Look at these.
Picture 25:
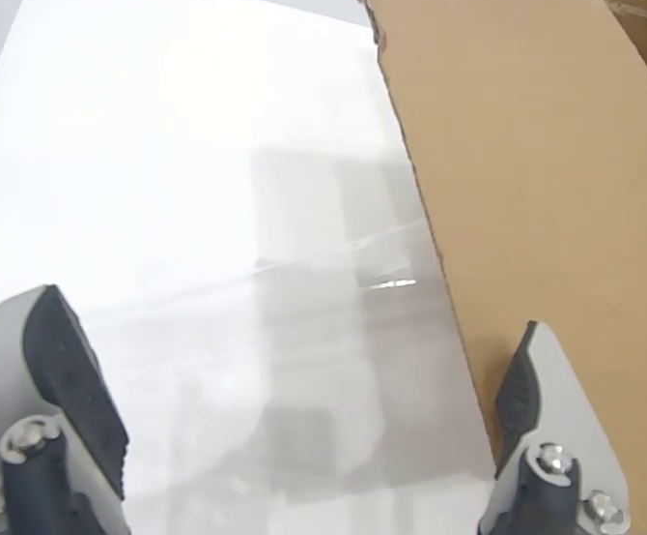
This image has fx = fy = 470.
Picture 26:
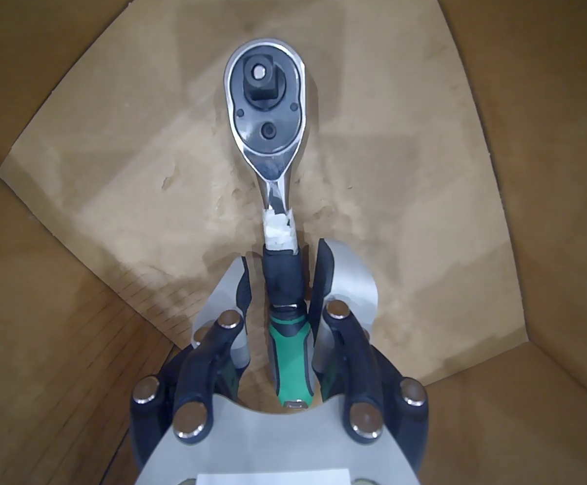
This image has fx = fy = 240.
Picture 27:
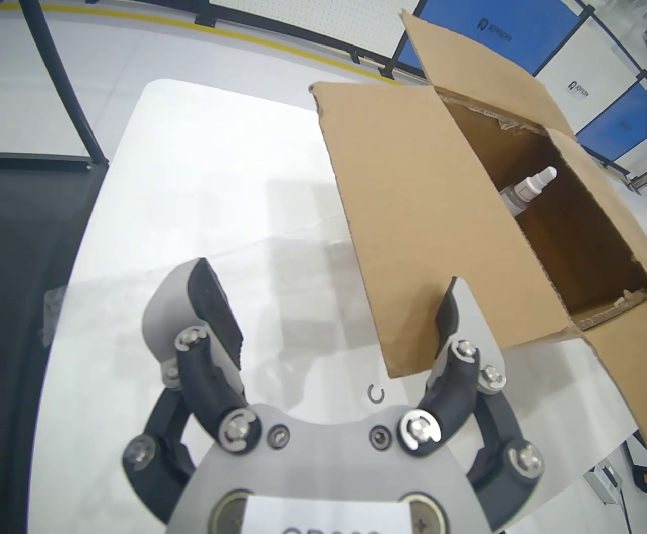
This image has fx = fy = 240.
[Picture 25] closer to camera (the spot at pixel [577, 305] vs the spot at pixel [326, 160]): the spot at pixel [577, 305]
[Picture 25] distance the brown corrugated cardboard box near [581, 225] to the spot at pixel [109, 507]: 16.1 cm
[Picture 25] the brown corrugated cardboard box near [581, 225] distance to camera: 16.0 cm
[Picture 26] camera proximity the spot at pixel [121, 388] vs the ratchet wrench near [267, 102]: the ratchet wrench near [267, 102]
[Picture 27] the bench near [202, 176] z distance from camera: 28.5 cm
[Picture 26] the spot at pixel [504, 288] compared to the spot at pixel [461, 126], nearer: the spot at pixel [461, 126]
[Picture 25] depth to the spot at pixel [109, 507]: 8.0 cm
